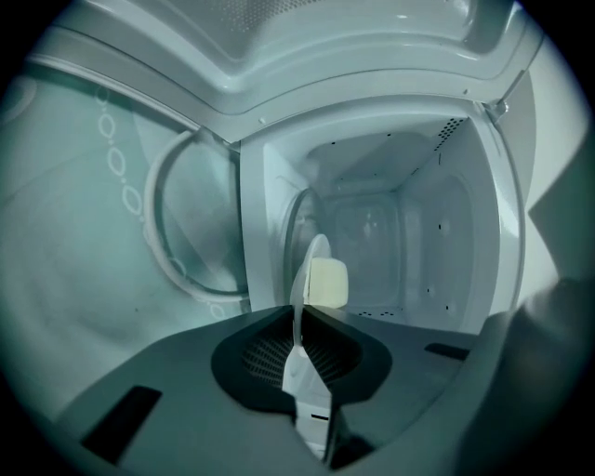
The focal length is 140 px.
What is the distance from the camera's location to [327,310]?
91 millimetres

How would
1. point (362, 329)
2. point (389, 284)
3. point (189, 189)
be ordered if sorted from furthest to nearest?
1. point (389, 284)
2. point (189, 189)
3. point (362, 329)

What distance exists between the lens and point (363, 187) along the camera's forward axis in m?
0.28

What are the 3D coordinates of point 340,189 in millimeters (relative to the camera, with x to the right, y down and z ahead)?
(96, -107, 292)

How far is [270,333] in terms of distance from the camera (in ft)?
0.24

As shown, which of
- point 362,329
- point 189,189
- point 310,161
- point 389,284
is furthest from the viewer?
point 389,284

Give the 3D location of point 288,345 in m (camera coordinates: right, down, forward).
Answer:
(-0.006, 0.083, 0.092)

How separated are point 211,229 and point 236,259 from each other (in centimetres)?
4.1

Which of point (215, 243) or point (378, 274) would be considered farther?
point (378, 274)

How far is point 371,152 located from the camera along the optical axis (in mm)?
147

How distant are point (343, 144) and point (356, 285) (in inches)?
11.49

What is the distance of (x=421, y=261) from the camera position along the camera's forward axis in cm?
20.2

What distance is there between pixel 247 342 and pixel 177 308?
0.07 meters

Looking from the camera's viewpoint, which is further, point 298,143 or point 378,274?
point 378,274

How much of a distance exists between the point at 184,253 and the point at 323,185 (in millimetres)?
249

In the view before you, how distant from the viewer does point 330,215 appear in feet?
1.06

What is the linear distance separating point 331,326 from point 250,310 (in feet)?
0.37

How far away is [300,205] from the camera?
0.17 metres

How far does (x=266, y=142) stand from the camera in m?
0.11

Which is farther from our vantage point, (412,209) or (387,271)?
(387,271)

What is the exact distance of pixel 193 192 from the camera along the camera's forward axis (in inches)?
3.83

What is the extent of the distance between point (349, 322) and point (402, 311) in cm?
29.5

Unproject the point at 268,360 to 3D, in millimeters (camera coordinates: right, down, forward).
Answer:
(-17, 75, 68)
